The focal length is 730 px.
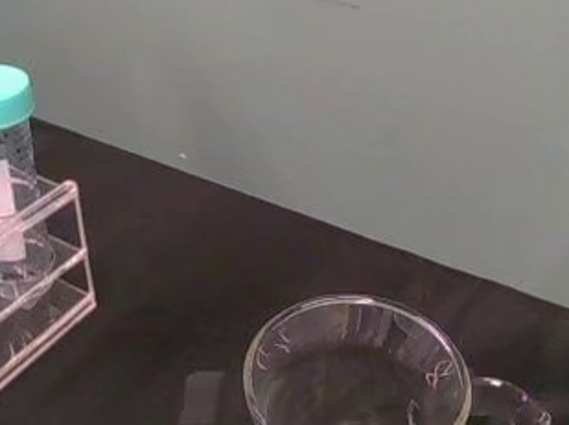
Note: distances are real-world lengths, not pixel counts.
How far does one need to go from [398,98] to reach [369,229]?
7.82 inches

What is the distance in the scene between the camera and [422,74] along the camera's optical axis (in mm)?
749

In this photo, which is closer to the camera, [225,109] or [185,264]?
[185,264]

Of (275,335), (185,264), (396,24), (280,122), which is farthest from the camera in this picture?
(280,122)

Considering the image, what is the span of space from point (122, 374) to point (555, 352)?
0.655 feet

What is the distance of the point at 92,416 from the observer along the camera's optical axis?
12.38 inches

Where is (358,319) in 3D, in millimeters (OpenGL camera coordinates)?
(16, -22, -157)

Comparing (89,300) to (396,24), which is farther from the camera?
(396,24)

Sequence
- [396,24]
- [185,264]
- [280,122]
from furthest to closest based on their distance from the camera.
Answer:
1. [280,122]
2. [396,24]
3. [185,264]

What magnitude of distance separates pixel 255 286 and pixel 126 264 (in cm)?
7.0

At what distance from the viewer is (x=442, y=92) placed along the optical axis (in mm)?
750

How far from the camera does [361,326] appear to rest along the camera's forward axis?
0.157m

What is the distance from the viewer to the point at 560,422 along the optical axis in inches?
12.36

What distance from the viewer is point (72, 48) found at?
0.993m

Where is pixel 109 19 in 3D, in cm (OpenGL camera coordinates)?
(-22.6, 25.1, -92.4)

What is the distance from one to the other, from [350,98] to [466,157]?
144 millimetres

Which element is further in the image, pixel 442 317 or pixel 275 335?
pixel 442 317

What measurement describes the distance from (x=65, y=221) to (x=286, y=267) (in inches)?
4.66

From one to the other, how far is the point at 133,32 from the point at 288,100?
228 mm

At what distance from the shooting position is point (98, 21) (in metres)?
0.938

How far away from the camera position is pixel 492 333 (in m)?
0.353

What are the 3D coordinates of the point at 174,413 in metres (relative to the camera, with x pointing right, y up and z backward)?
(-0.047, -0.085, -0.317)

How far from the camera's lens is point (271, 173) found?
0.943m
